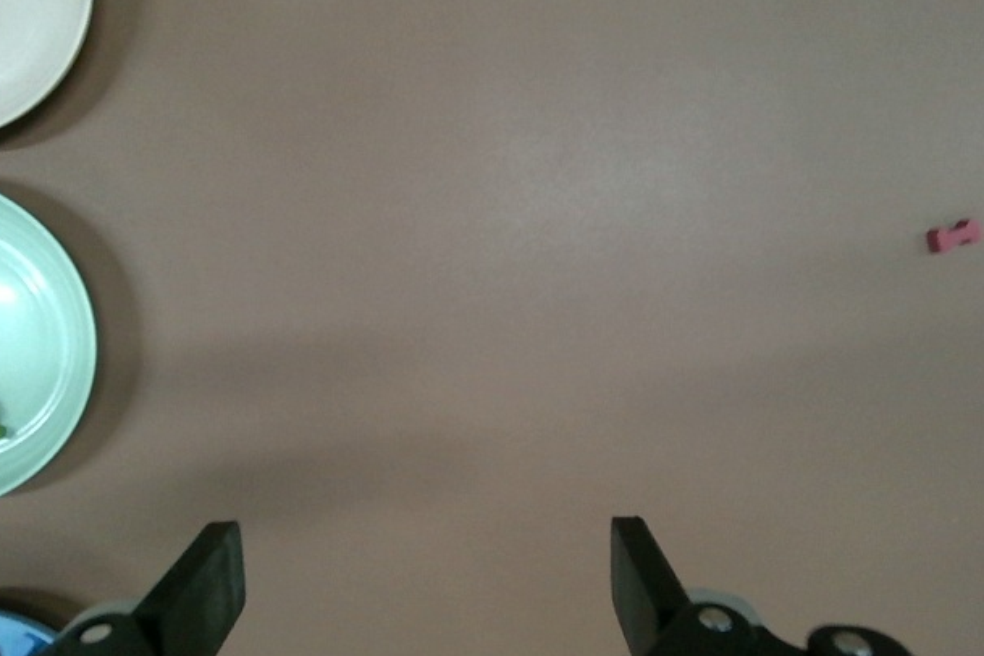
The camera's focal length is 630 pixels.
(1) What do the fingertips have to move, sideways, up/down and forward/back, to reach the green plate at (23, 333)?
[a] left: 25.7 cm, up: 1.5 cm and forward: 21.6 cm
[b] right: 25.7 cm, up: 1.5 cm and forward: 21.6 cm
Solution: [a]
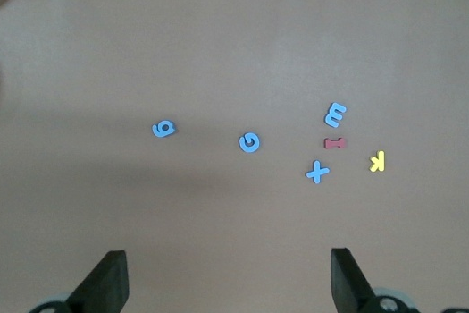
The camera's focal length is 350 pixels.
(2) What do the fingertips have to move, sideways, up/down and forward/back, to reach the curled blue letter at (164, 127)?
[a] left: 12.8 cm, up: 1.5 cm and forward: 40.4 cm
[b] right: 12.8 cm, up: 1.5 cm and forward: 40.4 cm
Solution: [a]
